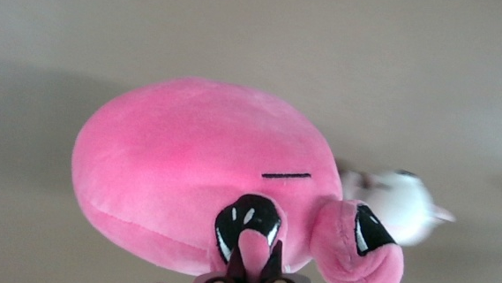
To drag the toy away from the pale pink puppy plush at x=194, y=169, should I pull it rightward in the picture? yes
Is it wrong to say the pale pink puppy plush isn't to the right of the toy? no
